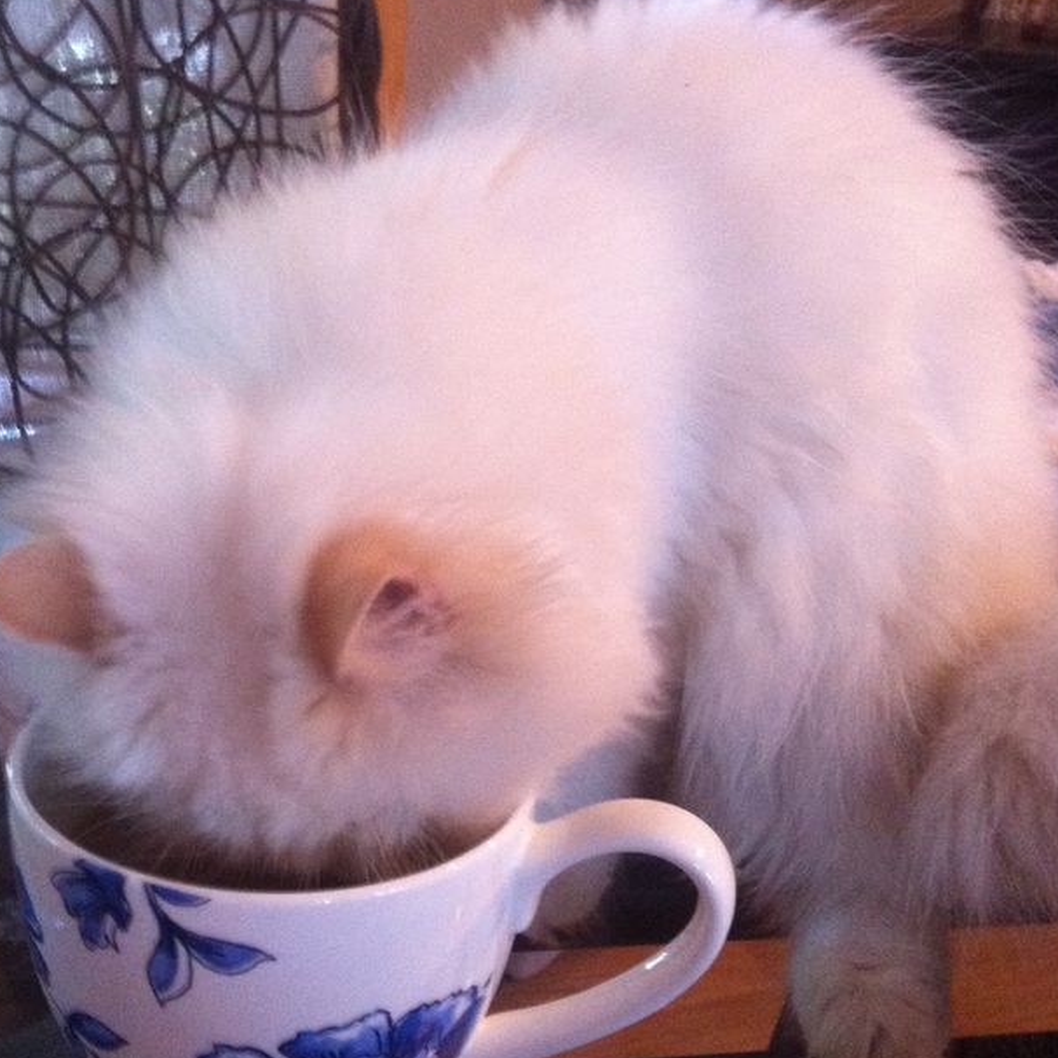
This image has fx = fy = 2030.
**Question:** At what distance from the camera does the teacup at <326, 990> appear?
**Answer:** 0.395 meters.

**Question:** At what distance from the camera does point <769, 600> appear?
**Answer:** 0.558 meters.

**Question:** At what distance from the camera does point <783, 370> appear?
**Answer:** 0.548 meters.

